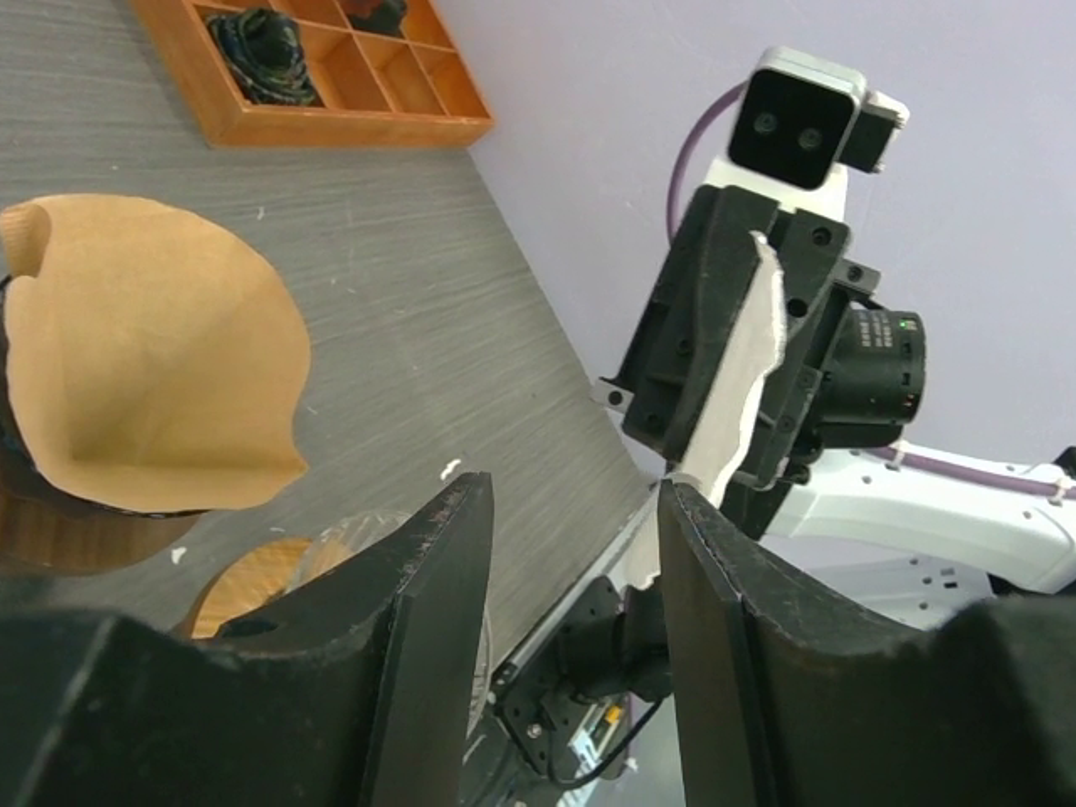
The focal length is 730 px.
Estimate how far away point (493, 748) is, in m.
0.528
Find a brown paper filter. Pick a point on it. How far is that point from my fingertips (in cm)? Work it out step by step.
Where the fingertips would meet: pixel (569, 495), depth ≈ 14.9 cm
Brown paper filter: pixel (158, 340), depth ≈ 26.2 cm
Forward = object depth - fingertip depth = 26.2 - 14.9 = 11.3 cm
Right of the fingertips ≈ -15.1 cm
Down from the fingertips ≈ -4.2 cm
Straight-line distance = sqrt(forward^2 + right^2 + down^2) = sqrt(11.3^2 + (-15.1)^2 + (-4.2)^2) = 19.3 cm
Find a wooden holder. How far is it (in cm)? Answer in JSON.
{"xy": [411, 91], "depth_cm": 73.8}
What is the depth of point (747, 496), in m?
0.383
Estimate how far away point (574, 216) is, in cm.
82.1
